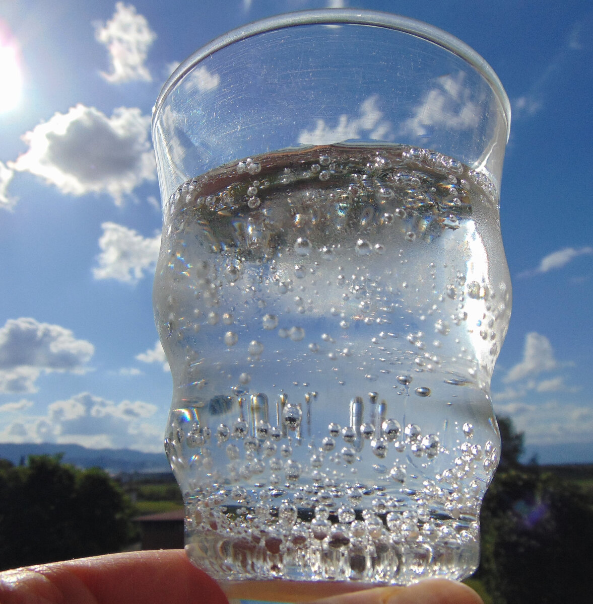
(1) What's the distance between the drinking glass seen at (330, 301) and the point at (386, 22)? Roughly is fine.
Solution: 48 mm
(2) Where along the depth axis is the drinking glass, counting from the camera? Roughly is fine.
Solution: 120 mm
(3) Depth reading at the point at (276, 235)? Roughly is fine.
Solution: 125 mm
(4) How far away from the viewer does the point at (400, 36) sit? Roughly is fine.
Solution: 127 mm
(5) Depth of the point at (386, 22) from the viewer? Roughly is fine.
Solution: 127 mm
